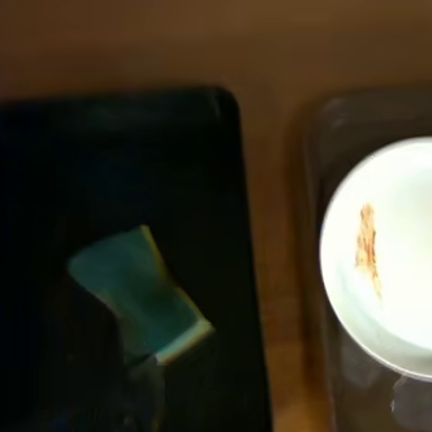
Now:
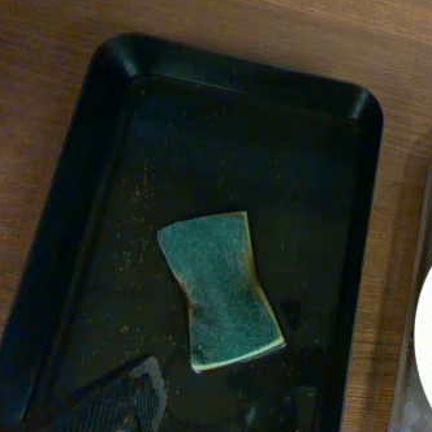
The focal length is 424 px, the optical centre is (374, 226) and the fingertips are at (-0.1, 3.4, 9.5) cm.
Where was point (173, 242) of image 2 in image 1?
[84, 268]
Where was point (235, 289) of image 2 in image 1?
[147, 293]
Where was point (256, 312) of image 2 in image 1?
[174, 308]
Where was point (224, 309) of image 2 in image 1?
[141, 312]
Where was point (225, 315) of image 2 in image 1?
[144, 317]
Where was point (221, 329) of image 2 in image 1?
[144, 330]
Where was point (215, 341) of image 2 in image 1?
[143, 342]
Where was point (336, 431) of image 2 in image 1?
[267, 397]
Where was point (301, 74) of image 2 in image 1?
[158, 93]
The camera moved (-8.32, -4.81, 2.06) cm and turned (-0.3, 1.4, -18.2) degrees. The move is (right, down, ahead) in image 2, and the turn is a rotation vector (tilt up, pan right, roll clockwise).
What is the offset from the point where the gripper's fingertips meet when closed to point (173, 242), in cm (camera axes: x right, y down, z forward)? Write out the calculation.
In image 1: (84, 268)
Lens distortion: small
With the camera's turn undone = (84, 268) rotated by (0.3, -1.4, 18.2) degrees = (70, 171)
Shift in x = 70 − 173 = -103 px
Pixels from centre = 70 − 374 = -304 px
Depth = (focal length × move right − pixels from centre × move ahead) ÷ shift = (424 × (-8.32) − (-304) × 2.06) ÷ (-103) = (-3527.68 − (-626.24)) ÷ (-103) = -2901.44 ÷ (-103) = 28.2 cm
Right of the camera = (x − centre x) × depth ÷ focal length = (173 − 374) × 28.2 ÷ 424 = -13.4 cm
Down from the camera = (y − centre y) × depth ÷ focal length = (242 − 226) × 28.2 ÷ 424 = 1.1 cm
Offset = (right, down, depth) − fingertips = (-13.4, 1.1, 28.2) − (-0.1, 3.4, 9.5) = (-13.3, -2.3, 18.7) cm
Would closing now pinch that exact spot? no
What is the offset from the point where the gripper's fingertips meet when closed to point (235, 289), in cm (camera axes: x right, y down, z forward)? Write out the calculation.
In image 1: (147, 293)
Lens distortion: small
With the camera's turn undone = (147, 293) rotated by (0.3, -1.4, 18.2) degrees = (124, 215)
Shift in x = 124 − 235 = -111 px
Pixels from centre = 124 − 374 = -250 px
Depth = (focal length × move right − pixels from centre × move ahead) ÷ shift = (424 × (-8.32) − (-250) × 2.06) ÷ (-111) = (-3527.68 − (-515)) ÷ (-111) = -3012.68 ÷ (-111) = 27.1 cm
Right of the camera = (x − centre x) × depth ÷ focal length = (235 − 374) × 27.1 ÷ 424 = -8.9 cm
Down from the camera = (y − centre y) × depth ÷ focal length = (289 − 226) × 27.1 ÷ 424 = 4.0 cm
Offset = (right, down, depth) − fingertips = (-8.9, 4.0, 27.1) − (-0.1, 3.4, 9.5) = (-8.8, 0.6, 17.6) cm
Would closing now pinch that exact spot? no
